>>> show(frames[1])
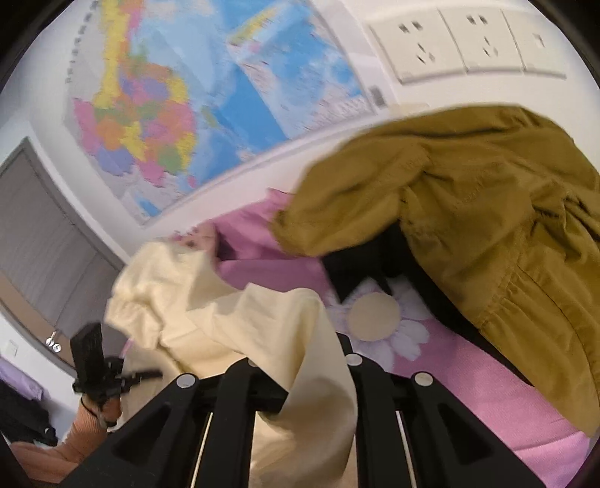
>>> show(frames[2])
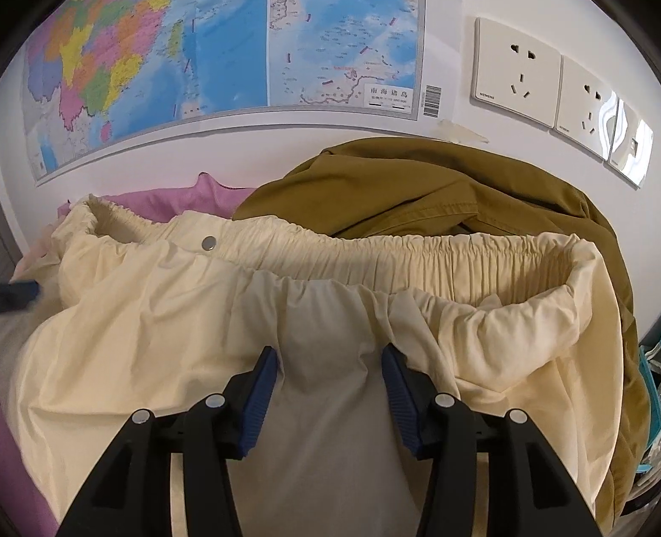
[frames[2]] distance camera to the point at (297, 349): 0.114 m
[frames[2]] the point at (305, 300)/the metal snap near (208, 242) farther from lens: the metal snap near (208, 242)
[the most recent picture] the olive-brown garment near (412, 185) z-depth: 0.159 m
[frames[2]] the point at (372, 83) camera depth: 0.178 m
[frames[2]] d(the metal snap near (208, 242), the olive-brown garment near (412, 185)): 0.136 m
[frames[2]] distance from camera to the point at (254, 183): 0.242 m
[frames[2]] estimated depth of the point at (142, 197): 0.258 m
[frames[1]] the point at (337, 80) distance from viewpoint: 0.234 m
